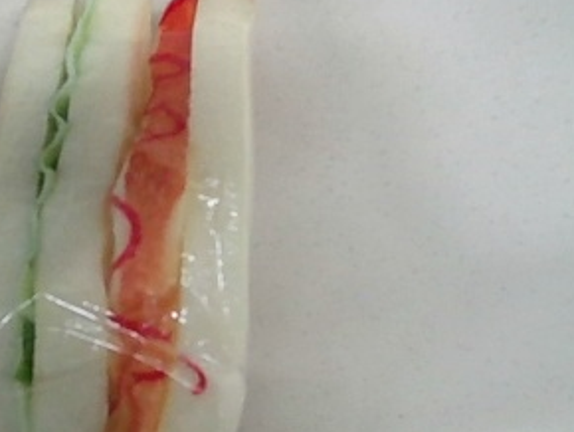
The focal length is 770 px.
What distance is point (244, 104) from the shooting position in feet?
0.435

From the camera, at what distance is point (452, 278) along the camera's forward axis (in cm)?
21.5

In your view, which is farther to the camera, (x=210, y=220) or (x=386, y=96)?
(x=386, y=96)

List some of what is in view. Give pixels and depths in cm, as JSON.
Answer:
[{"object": "tray", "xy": [507, 125], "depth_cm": 20.4}, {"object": "sandwich", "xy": [113, 226], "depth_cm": 11.7}]

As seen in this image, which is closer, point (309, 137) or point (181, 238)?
point (181, 238)

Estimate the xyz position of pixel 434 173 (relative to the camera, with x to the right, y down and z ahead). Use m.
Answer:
(0.038, -0.011, 0.207)

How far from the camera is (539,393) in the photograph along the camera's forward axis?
0.228 metres

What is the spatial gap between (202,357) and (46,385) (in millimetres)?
23

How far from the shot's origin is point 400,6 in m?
0.193

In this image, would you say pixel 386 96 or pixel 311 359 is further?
pixel 311 359

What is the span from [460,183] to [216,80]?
95 mm

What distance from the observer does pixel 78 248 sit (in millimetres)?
116

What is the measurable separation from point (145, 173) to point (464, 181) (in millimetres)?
111

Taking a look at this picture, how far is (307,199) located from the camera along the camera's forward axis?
0.675ft

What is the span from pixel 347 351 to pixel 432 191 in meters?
0.051

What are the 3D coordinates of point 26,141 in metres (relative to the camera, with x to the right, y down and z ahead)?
(-0.045, -0.013, 0.129)

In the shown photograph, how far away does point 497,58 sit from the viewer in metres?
0.199

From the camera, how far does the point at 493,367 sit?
0.224m
